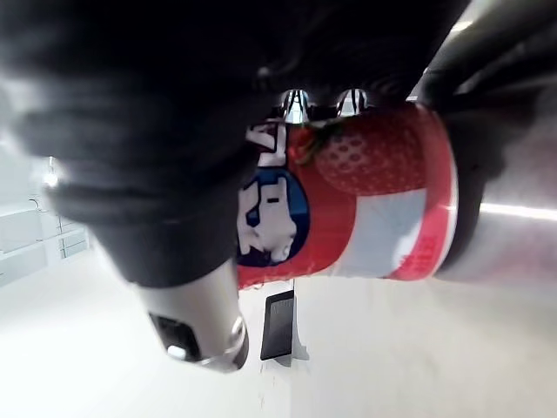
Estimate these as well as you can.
The camera sees the spot at (391, 178) at a depth of 8.3 centimeters.
The depth at the spot at (507, 30) is 8.3 centimeters.
Measured from the camera, the spot at (329, 129) is 8.6 centimeters away.
